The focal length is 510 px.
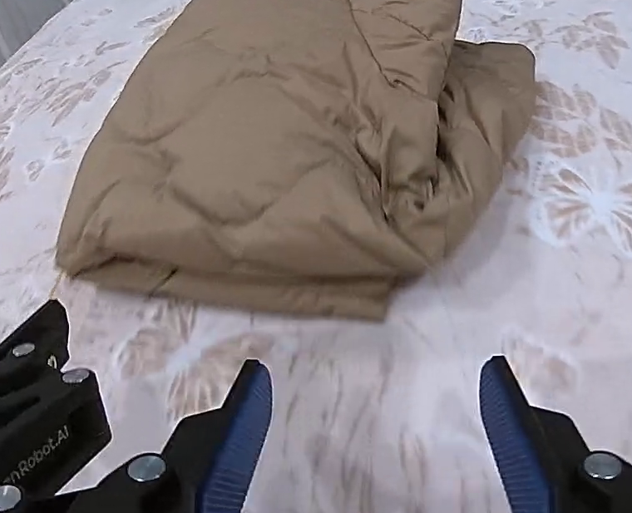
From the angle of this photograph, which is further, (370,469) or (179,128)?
(179,128)

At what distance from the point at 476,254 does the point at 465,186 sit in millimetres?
46

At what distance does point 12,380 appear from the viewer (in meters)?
0.115

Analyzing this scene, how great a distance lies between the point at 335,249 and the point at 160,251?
10.3 cm

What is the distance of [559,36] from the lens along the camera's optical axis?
45.0 cm

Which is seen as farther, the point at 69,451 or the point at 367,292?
the point at 367,292

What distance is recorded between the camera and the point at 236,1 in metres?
0.356

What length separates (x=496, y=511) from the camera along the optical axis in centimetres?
20.8

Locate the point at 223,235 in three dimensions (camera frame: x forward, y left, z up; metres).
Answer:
(0.271, 0.050, 0.011)

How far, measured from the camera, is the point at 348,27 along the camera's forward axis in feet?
1.041

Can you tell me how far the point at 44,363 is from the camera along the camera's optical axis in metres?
0.125

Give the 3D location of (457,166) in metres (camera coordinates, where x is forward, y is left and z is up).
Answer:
(0.287, -0.082, 0.052)

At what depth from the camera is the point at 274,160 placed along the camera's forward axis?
0.269 metres

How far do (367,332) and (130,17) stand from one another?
690 millimetres

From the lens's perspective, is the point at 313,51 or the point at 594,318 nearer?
the point at 594,318

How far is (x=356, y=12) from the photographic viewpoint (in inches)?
12.90

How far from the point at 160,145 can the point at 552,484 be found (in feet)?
0.918

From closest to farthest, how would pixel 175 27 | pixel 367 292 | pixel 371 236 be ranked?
pixel 371 236 → pixel 367 292 → pixel 175 27

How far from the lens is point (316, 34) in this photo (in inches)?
12.28

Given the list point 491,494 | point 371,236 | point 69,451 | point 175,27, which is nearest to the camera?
point 69,451

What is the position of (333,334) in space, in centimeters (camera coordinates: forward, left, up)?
(29.4, -1.0, -4.5)

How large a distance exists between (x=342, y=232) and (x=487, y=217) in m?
0.120

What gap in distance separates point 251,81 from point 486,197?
158mm
